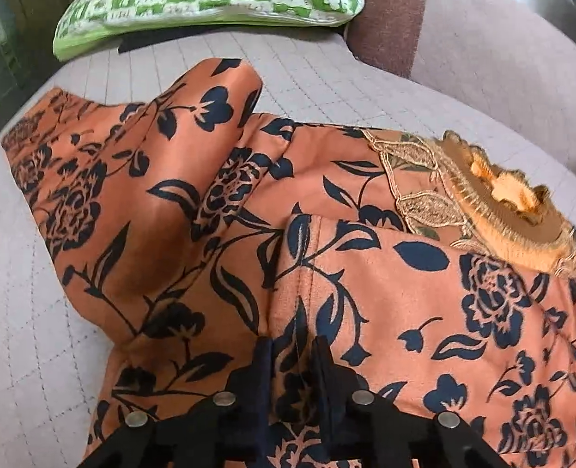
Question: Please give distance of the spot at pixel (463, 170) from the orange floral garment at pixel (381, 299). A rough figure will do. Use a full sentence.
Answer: The real-world distance between the spot at pixel (463, 170) and the orange floral garment at pixel (381, 299) is approximately 0.14 metres.

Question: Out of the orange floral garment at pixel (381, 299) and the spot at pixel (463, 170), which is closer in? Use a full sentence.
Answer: From the camera's viewpoint, the closer of the orange floral garment at pixel (381, 299) and the spot at pixel (463, 170) is the orange floral garment at pixel (381, 299).

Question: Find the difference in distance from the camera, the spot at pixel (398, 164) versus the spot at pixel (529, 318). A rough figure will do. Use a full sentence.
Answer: The distance from the camera to the spot at pixel (398, 164) exceeds that to the spot at pixel (529, 318) by 0.06 metres.

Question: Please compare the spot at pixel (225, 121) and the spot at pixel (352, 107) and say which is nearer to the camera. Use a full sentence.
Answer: Out of the spot at pixel (225, 121) and the spot at pixel (352, 107), closest to the camera is the spot at pixel (225, 121).

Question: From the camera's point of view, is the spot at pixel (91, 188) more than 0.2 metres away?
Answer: No.

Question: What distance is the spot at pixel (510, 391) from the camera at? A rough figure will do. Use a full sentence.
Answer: From where the picture was taken, the spot at pixel (510, 391) is about 0.11 metres away.

